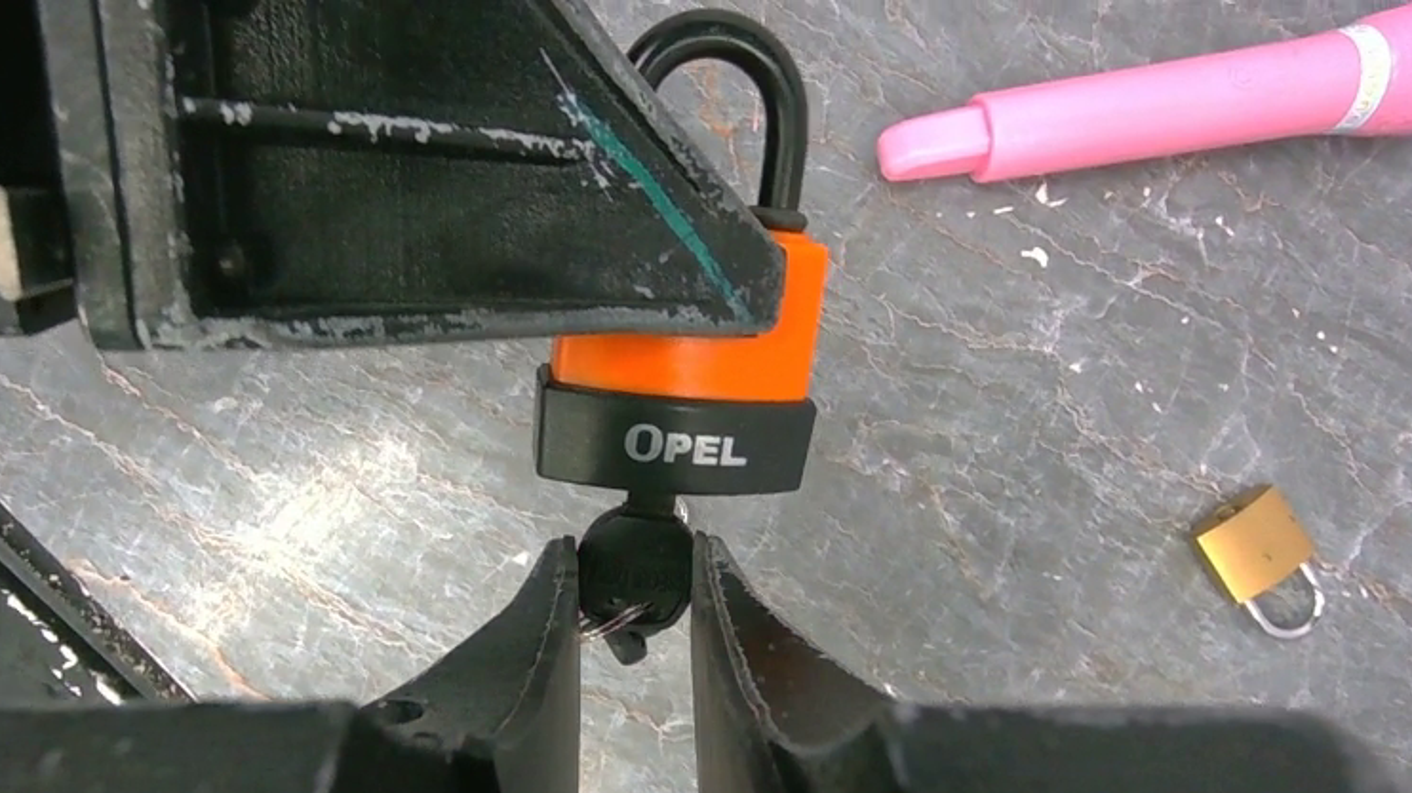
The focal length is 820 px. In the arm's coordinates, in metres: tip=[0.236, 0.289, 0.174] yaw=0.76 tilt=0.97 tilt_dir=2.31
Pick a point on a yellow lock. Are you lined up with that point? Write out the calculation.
Yellow lock: pixel (1255, 542)
Spot straight below the gripper: (642, 553)
Error right in the image ≈ 0.234 m
Error up in the image ≈ 0.000 m
Image right, in the arm's axes = (cos(yaw), sin(yaw)) = (cos(0.76), sin(0.76)) = (0.725, 0.689)
Image up, in the arm's axes = (-sin(yaw), cos(yaw)) = (-0.689, 0.725)
Move = error right × image right + error up × image up = 0.234 × (0.725, 0.689) + 0.000 × (-0.689, 0.725) = (0.170, 0.161) m
Target = tip + move = (0.236, 0.289) + (0.170, 0.161) = (0.406, 0.450) m
Length of the move = √(0.170² + 0.161²) = 0.234 m
Lined up (within 0.02 m)? 0.234 ≥ 0.02, so no
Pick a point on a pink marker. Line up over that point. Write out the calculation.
Pink marker: pixel (1361, 80)
Spot straight below the gripper: (642, 553)
Error right in the image ≈ 0.257 m
Error up in the image ≈ 0.163 m
Image right, in the arm's axes = (cos(yaw), sin(yaw)) = (cos(0.76), sin(0.76)) = (0.725, 0.689)
Image up, in the arm's axes = (-sin(yaw), cos(yaw)) = (-0.689, 0.725)
Move = error right × image right + error up × image up = 0.257 × (0.725, 0.689) + 0.163 × (-0.689, 0.725) = (0.074, 0.295) m
Target = tip + move = (0.236, 0.289) + (0.074, 0.295) = (0.310, 0.584) m
Length of the move = √(0.074² + 0.295²) = 0.304 m
Lined up before moving (within 0.02 m)? 0.304 ≥ 0.02, so no
